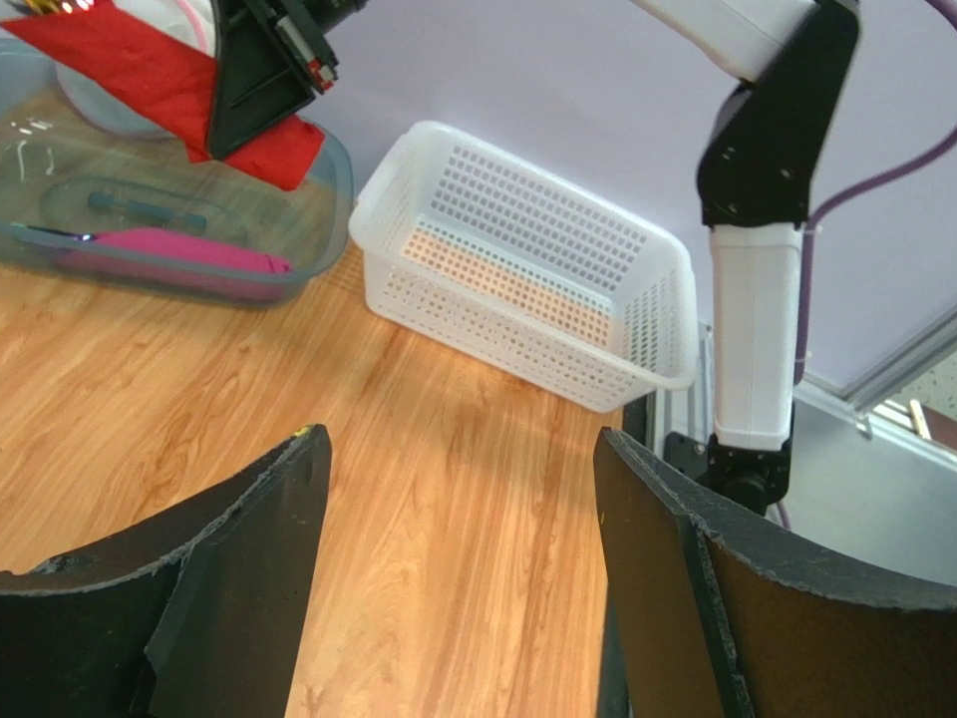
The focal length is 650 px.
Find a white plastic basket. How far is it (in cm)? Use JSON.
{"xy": [516, 267], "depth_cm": 78.5}
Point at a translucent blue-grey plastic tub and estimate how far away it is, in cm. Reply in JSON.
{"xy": [51, 195], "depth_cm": 59.9}
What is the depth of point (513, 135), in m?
0.731
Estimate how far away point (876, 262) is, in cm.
74.0
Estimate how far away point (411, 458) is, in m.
0.566
